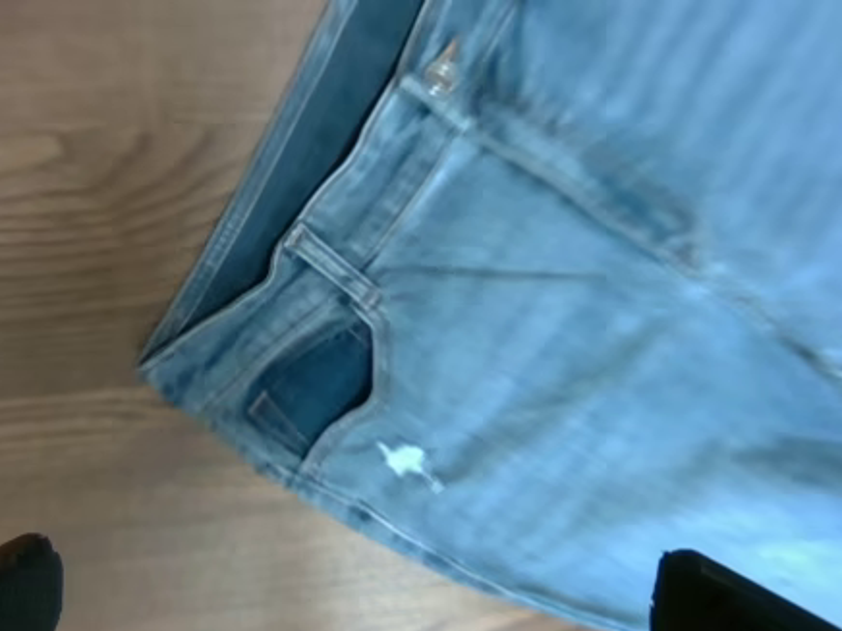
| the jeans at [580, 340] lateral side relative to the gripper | right |
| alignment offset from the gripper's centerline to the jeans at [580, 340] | right 12 centimetres, then down 7 centimetres |
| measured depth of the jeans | 34 centimetres |
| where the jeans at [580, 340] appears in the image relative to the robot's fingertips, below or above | above |
